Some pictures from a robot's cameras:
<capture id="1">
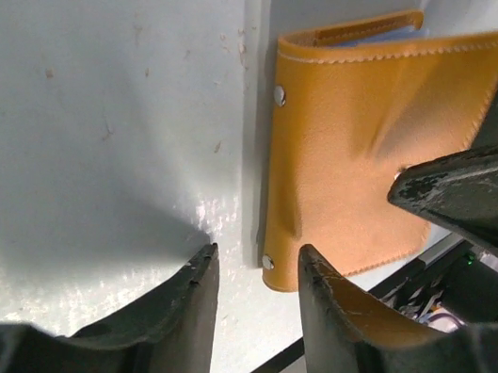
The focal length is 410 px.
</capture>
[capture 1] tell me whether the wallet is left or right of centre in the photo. right
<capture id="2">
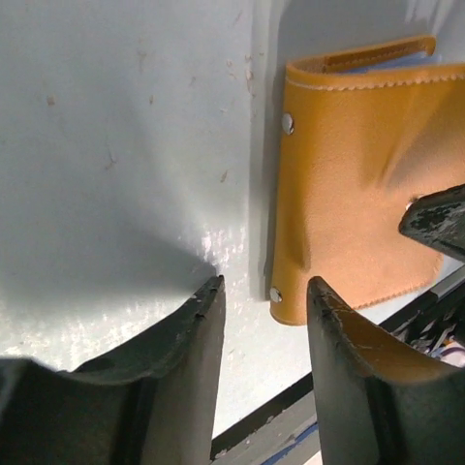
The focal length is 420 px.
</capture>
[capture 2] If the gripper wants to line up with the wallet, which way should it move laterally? right
